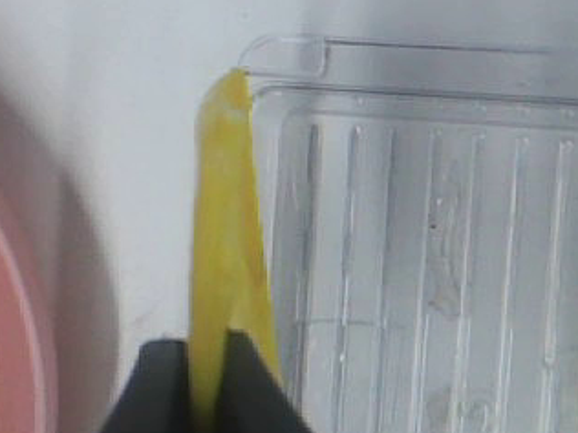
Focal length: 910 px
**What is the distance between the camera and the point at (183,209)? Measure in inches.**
about 11 in

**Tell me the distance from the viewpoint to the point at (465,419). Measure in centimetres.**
about 27 cm

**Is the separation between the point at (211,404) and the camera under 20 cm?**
yes

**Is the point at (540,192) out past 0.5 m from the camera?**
no

